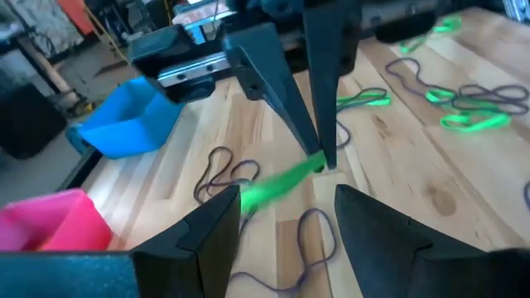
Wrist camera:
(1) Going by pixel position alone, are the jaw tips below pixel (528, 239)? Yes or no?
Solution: no
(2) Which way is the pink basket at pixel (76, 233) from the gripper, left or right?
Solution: left
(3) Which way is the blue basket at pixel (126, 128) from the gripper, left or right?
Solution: left
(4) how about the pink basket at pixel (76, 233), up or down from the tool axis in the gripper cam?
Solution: down
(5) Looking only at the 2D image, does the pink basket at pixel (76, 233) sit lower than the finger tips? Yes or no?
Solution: yes
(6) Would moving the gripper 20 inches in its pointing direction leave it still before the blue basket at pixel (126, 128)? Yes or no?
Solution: no
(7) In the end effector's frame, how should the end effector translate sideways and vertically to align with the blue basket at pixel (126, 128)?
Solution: left by 8.9 inches, down by 2.0 inches
